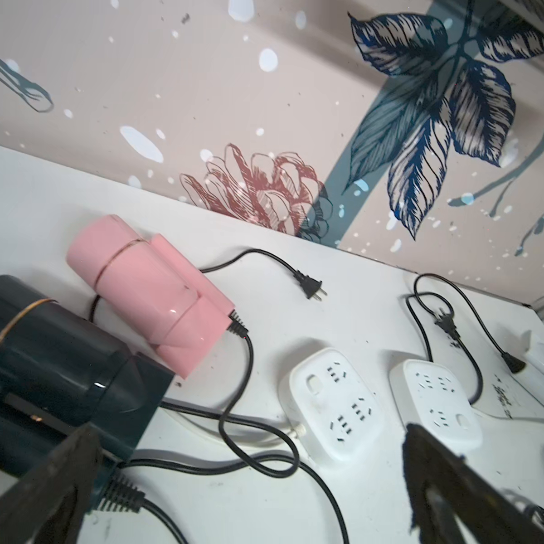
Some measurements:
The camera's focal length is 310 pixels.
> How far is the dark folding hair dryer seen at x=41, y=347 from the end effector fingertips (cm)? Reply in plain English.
The dark folding hair dryer seen at x=41, y=347 is 18.9 centimeters away.
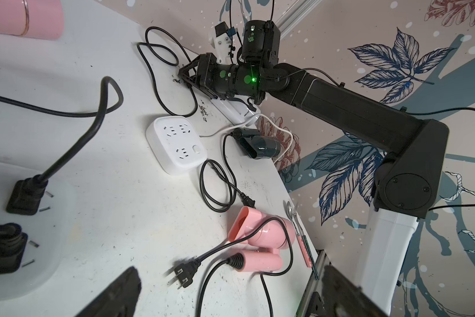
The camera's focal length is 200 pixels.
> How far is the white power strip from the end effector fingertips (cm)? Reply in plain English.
The white power strip is 27.2 centimeters away.
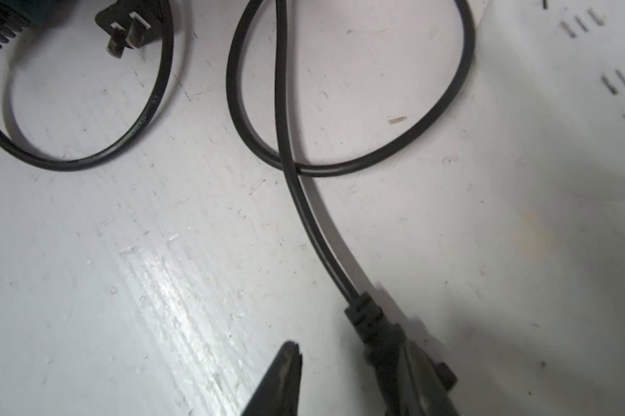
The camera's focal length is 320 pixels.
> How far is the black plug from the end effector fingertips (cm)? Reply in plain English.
The black plug is 1.8 centimeters away.
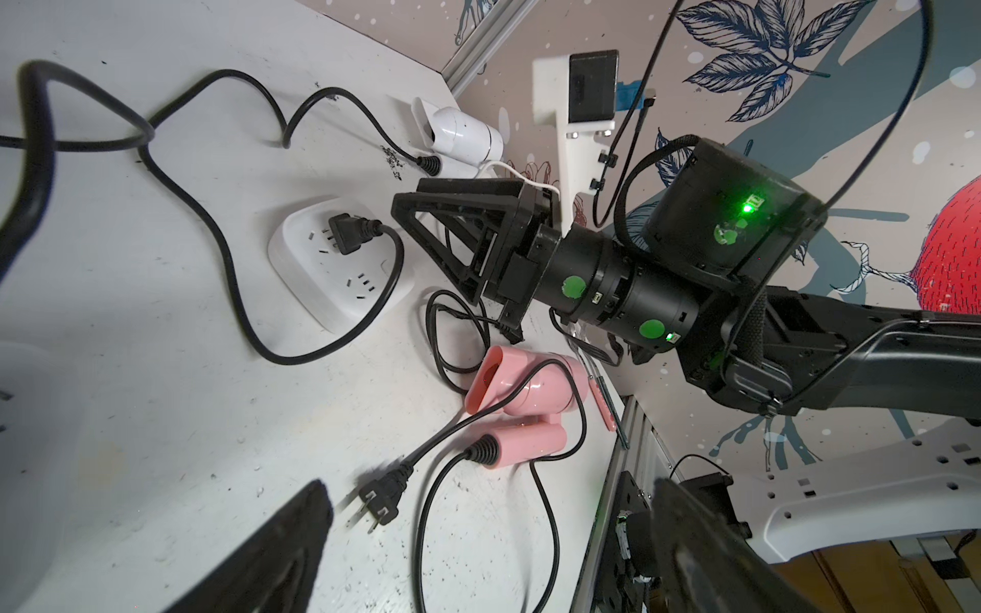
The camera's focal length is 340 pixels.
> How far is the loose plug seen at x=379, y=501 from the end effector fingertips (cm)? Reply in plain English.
The loose plug seen at x=379, y=501 is 16.8 centimeters away.
